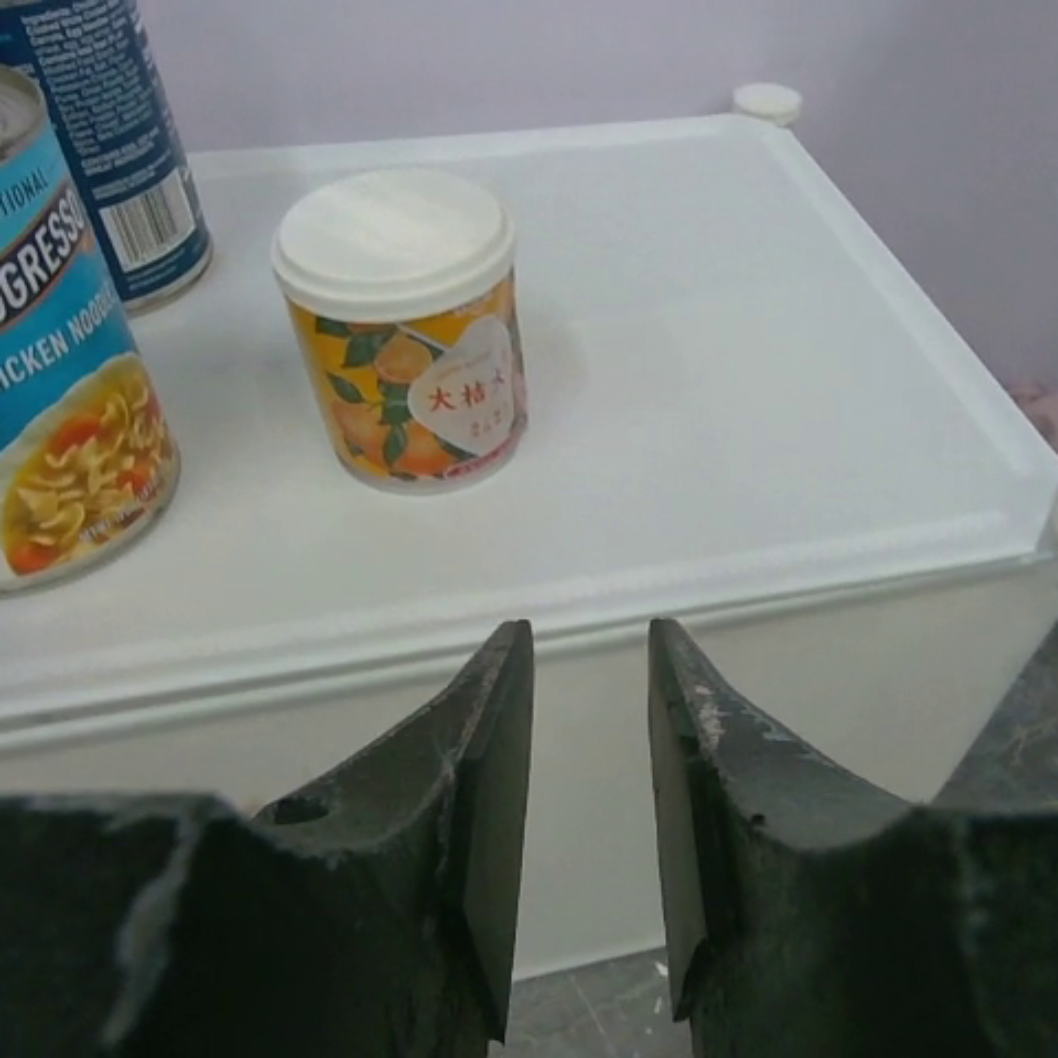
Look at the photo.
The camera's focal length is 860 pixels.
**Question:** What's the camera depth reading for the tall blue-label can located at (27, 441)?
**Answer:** 8 inches

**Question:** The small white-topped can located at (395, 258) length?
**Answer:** 4 inches

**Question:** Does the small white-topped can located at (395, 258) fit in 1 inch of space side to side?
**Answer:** nope

